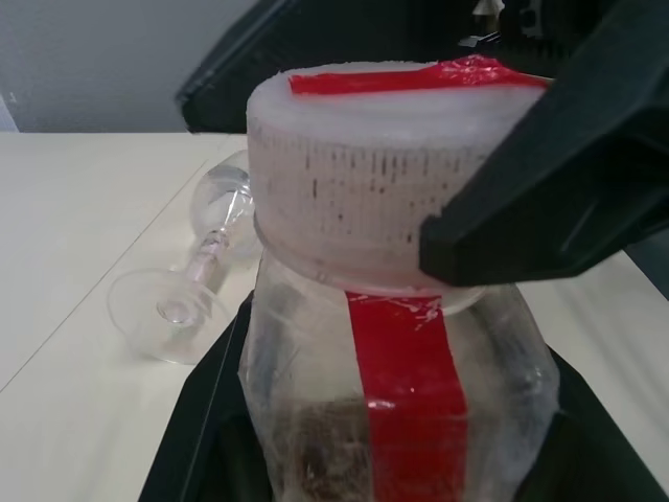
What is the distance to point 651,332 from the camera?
0.881ft

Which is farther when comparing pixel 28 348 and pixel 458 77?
pixel 28 348

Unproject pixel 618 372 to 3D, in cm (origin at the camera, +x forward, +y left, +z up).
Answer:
(24.6, -17.0, -7.3)

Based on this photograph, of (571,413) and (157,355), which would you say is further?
(157,355)

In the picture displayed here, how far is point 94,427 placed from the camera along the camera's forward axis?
0.226 metres

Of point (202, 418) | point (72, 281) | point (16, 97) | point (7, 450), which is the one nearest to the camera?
point (202, 418)

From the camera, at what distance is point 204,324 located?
0.282m

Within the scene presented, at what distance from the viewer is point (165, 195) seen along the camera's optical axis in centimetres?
45.6

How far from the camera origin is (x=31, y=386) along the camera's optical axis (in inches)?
9.84

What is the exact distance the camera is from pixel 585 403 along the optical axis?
6.4cm

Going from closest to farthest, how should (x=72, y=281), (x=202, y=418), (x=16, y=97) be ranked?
(x=202, y=418) < (x=72, y=281) < (x=16, y=97)

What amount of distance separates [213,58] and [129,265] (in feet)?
1.053

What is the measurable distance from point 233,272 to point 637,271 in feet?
1.034

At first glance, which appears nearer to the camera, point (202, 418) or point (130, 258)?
point (202, 418)

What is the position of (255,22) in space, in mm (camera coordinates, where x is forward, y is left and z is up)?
(69, 14, 39)

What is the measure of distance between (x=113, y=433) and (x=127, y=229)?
0.754ft

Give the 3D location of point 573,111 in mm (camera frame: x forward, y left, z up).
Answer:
(56, -32, 19)

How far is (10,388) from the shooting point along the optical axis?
0.818 ft

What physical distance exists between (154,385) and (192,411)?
0.701 feet

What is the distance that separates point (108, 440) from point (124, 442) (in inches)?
0.40

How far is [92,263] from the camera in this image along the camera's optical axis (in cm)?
35.4

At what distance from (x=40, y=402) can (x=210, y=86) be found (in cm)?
26.0

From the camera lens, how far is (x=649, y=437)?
0.215 metres
